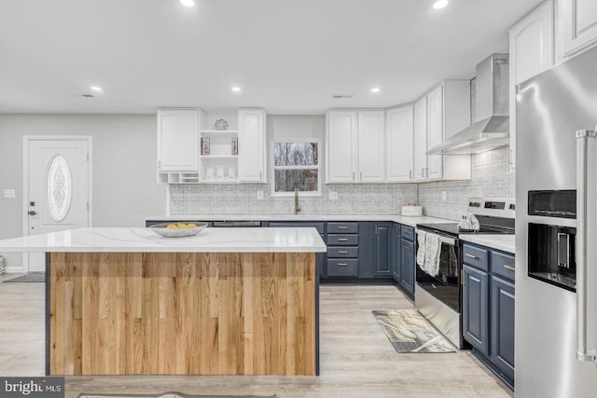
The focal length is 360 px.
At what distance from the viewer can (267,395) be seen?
216 centimetres

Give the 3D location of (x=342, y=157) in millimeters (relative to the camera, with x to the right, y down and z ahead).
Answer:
(623, -590, 5109)

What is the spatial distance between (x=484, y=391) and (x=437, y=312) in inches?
40.2

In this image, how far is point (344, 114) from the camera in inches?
201

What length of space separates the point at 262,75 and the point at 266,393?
9.60ft

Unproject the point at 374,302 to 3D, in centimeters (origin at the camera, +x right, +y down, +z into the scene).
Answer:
(85, 115, 404)

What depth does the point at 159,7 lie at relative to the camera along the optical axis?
97.0 inches

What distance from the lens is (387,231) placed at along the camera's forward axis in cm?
477

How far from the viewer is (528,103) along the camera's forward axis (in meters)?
1.72

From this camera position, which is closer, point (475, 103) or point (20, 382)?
point (20, 382)

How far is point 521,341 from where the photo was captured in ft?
5.96

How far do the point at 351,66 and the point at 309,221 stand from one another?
6.76 feet

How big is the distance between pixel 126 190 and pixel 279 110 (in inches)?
103

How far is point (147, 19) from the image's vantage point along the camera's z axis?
103 inches

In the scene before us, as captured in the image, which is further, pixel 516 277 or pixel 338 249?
pixel 338 249

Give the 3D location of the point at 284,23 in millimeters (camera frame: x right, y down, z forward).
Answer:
(-106, -1290, 2672)

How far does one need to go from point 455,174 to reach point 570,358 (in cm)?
276

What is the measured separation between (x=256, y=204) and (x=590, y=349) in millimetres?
4547

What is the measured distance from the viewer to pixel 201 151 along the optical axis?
5.18m

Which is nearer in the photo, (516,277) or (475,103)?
(516,277)

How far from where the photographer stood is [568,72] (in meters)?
1.47

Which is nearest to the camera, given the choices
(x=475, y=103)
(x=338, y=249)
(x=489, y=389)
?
(x=489, y=389)

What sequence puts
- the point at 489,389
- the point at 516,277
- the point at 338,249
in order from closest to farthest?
1. the point at 516,277
2. the point at 489,389
3. the point at 338,249
